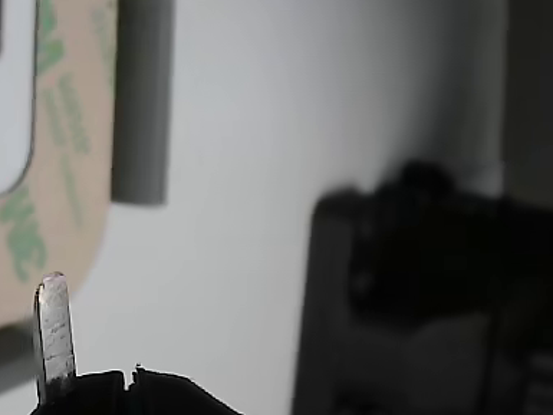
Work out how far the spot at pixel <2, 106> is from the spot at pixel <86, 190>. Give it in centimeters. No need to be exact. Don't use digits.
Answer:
Four centimetres.
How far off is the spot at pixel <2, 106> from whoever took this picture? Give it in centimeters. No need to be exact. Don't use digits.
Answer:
Twenty-two centimetres.
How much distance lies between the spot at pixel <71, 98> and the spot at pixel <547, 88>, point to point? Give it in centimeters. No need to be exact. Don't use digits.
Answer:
Twenty-nine centimetres.
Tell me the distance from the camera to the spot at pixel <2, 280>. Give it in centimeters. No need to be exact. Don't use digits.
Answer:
Twenty-two centimetres.
